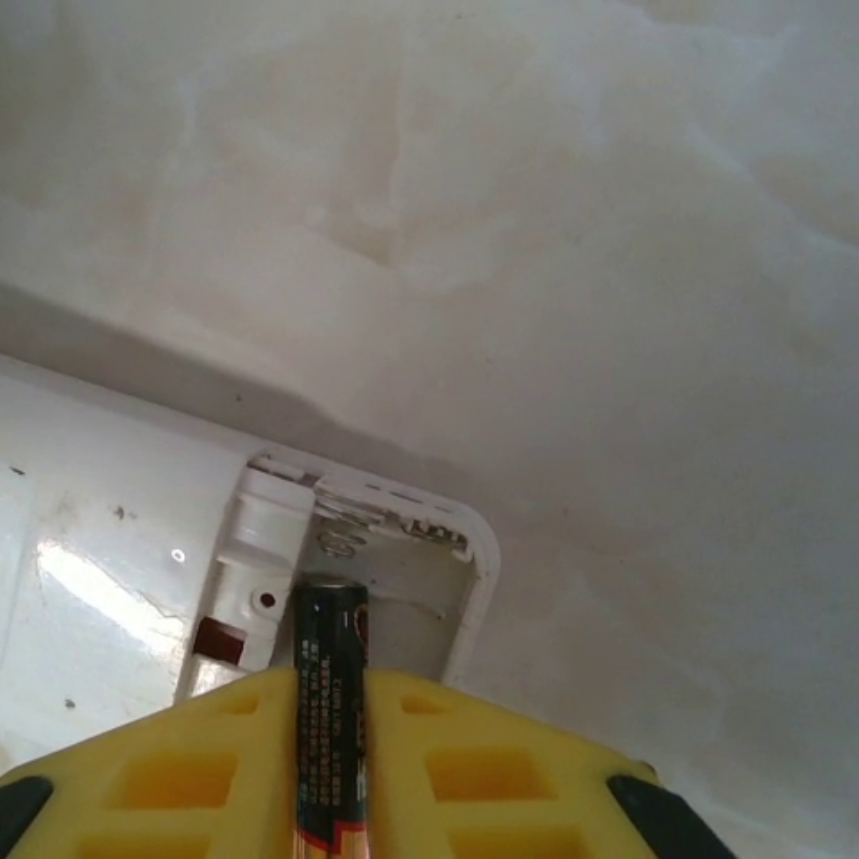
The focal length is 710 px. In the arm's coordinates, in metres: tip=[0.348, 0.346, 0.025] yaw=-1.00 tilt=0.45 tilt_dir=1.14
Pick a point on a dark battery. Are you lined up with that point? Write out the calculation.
Dark battery: pixel (331, 645)
Where the gripper would land: (336, 696)
Gap right in the picture ≈ -0.002 m
Gap up in the picture ≈ 0.007 m
Picture right, in the arm's axes = (cos(yaw), sin(yaw)) = (cos(-1.00), sin(-1.00)) = (0.540, -0.841)
Picture up, in the arm's axes = (-sin(yaw), cos(yaw)) = (0.841, 0.540)
Move = gap right · picture right + gap up · picture up = -0.002 · (0.540, -0.841) + 0.007 · (0.841, 0.540) = (0.005, 0.005) m
New position = tip + move = (0.348, 0.346) + (0.005, 0.005) = (0.353, 0.351) m
Distance to move = √(0.005² + 0.005²) = 0.007 m
Lined up (within 0.02 m)? 0.007 < 0.02, so yes
